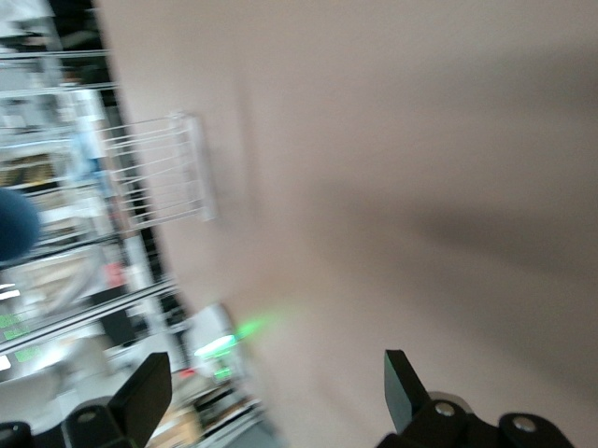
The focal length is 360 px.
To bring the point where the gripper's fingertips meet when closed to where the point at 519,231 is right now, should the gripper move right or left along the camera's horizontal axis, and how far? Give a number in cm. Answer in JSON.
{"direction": "right", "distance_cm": 16.6}

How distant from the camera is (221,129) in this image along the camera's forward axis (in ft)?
2.12

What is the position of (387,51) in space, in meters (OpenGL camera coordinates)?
(0.073, 0.147, -0.304)

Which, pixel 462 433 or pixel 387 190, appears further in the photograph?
pixel 387 190

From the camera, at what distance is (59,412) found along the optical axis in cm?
71.8

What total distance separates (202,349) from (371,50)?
0.86 meters

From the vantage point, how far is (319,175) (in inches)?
17.22

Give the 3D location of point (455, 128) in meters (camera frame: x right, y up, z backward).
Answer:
(0.117, 0.074, -0.273)

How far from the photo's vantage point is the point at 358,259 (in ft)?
1.38

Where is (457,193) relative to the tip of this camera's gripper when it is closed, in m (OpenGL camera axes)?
(0.135, 0.085, -0.124)

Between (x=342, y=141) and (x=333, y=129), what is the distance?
0.02 meters

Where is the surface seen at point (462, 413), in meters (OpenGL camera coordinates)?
(0.046, -0.054, -0.102)

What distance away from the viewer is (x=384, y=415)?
1.540 feet

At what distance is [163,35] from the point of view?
75.4 centimetres

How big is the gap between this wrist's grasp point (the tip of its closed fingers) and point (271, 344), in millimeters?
628

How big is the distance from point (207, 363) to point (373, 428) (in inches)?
23.25

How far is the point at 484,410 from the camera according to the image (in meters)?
0.33

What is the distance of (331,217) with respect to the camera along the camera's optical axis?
0.44 m

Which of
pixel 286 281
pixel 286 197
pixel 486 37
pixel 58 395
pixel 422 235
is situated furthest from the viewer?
pixel 58 395

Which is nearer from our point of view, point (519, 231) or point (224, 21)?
point (519, 231)

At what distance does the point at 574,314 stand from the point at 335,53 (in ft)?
0.97

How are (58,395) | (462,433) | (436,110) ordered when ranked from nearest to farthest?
(462,433) → (436,110) → (58,395)

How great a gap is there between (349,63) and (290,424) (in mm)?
770

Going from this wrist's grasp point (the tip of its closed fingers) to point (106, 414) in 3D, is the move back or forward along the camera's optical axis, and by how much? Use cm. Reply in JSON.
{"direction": "back", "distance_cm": 5.8}

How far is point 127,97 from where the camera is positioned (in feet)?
4.12

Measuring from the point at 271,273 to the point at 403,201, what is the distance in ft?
1.18

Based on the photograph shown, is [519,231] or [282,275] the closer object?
[519,231]
